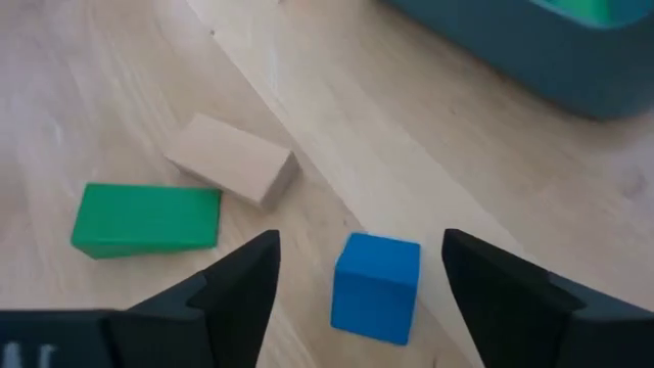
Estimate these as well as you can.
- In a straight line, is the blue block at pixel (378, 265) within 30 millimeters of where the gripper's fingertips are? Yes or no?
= yes
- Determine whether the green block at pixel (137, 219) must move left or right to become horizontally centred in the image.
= right
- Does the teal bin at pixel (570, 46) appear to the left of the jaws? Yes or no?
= no
